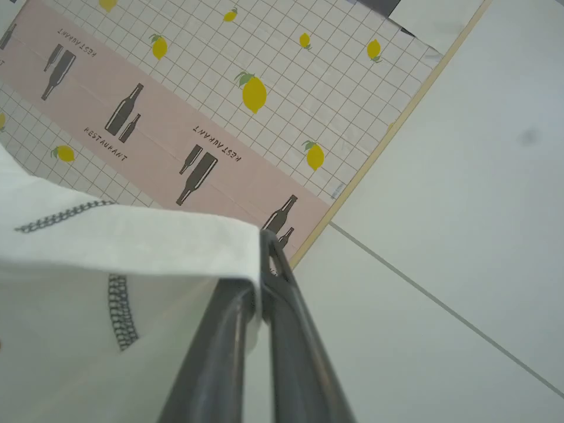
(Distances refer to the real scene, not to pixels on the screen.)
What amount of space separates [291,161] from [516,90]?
2.638 feet

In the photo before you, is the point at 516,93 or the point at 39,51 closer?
the point at 39,51

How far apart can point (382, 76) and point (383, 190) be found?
362mm

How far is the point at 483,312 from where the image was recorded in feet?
3.382

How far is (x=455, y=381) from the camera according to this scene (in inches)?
40.30

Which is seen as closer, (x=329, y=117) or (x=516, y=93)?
(x=329, y=117)

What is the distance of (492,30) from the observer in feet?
3.325

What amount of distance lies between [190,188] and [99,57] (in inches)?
20.62

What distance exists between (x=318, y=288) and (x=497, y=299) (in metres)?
0.591

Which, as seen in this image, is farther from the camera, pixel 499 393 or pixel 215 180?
pixel 499 393

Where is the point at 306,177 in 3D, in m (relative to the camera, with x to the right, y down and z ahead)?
(0.069, -0.099, 0.858)

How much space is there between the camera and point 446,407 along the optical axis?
3.350 feet

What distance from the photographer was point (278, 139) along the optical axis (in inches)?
33.75

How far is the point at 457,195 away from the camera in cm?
102.6

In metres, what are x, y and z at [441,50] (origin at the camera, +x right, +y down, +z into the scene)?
(0.452, -0.460, 0.864)

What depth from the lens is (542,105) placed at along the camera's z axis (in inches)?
40.07

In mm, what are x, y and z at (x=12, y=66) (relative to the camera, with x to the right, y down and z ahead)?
(-917, -498, 851)

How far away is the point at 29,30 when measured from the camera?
0.849 meters

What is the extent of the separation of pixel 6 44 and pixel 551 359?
2146 mm

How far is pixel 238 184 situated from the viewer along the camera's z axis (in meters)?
0.857

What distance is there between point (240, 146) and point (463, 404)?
44.50 inches
